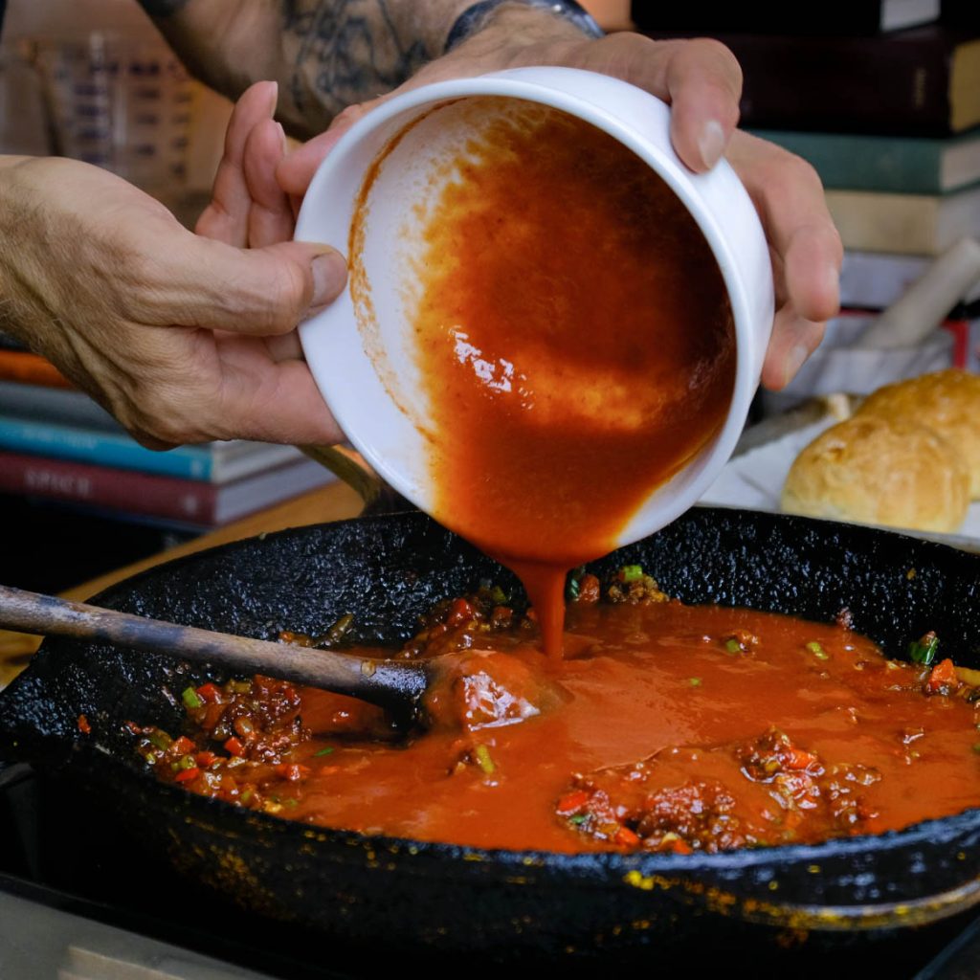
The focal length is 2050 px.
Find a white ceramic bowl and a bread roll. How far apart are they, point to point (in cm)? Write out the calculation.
White ceramic bowl: pixel (390, 248), depth ≈ 61.5 cm
Bread roll: pixel (880, 476), depth ≈ 89.5 cm
Gap in the image plane ≈ 21.1 cm
Depth gap = 89.5 - 61.5 = 28.0 cm
Straight-line distance = √(gap in the image plane² + depth gap²) = √(21.1² + 28.0²) = 35.1 cm
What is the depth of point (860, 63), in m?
1.115
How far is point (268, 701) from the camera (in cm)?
65.8
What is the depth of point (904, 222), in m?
1.147
